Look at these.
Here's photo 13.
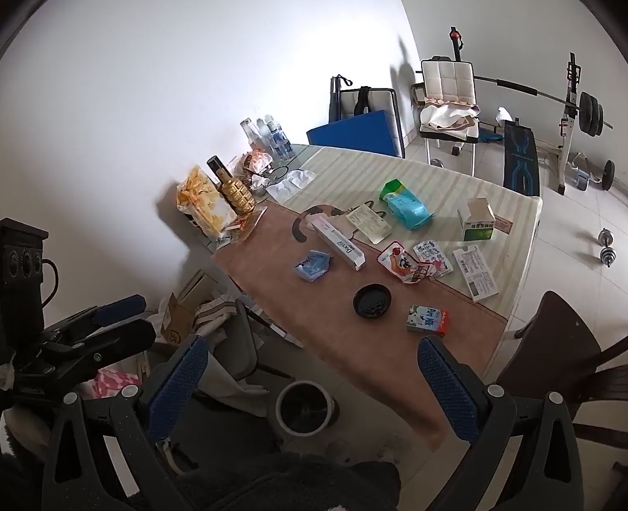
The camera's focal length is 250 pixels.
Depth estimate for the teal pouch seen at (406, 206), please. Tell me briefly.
Estimated at 26.4 inches.
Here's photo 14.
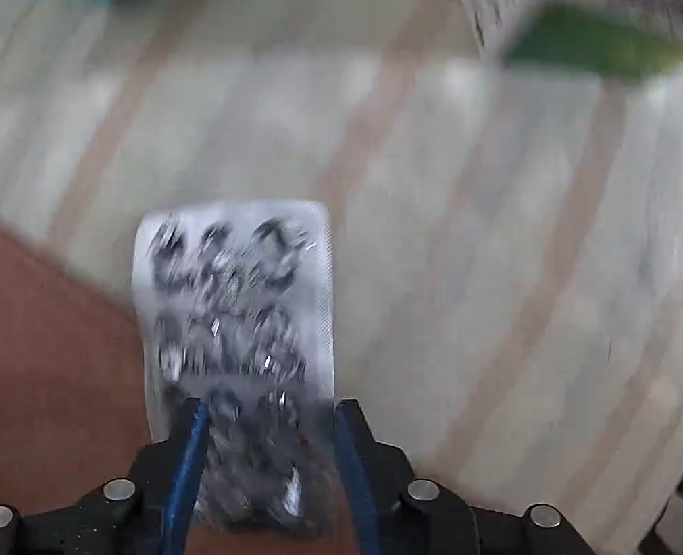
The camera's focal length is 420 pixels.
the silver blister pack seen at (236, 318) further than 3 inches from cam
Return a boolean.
true
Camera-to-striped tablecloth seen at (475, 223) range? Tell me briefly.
Around 5.1 inches.
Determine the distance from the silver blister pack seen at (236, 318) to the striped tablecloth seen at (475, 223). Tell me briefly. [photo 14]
3.2 inches
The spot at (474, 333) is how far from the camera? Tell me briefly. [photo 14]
5.1 inches, roughly.
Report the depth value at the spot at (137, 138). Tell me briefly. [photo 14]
Roughly 4.9 inches.
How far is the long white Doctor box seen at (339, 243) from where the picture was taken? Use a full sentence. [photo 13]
The camera is 26.6 inches from the long white Doctor box seen at (339, 243).
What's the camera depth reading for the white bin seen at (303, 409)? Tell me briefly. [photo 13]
I'd say 41.4 inches.
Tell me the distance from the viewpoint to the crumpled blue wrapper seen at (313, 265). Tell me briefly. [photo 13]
It's about 27.5 inches away.
